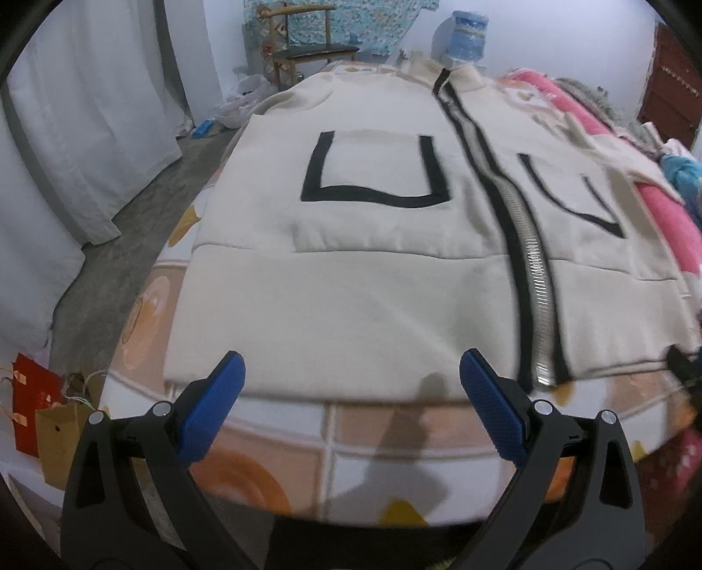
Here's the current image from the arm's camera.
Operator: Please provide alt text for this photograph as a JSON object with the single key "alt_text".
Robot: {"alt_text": "A two-jawed gripper with blue pads in front of a cream garment with dark trim, spread out on a patterned surface in a room."}
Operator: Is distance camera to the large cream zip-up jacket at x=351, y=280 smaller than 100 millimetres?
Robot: Nope.
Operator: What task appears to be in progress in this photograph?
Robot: Folding or arranging a garment
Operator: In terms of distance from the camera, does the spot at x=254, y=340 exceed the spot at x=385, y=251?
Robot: Nope.
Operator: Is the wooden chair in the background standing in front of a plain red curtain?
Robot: No, the fabric behind the chair is light blue with a pattern.
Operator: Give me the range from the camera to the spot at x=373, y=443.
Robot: Judging by eye, the spot at x=373, y=443 is 117 millimetres from the camera.
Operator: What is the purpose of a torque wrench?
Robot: A torque wrench is used to tighten a fastener to a specified torque.
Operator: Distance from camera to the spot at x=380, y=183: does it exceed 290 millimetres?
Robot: Nope.
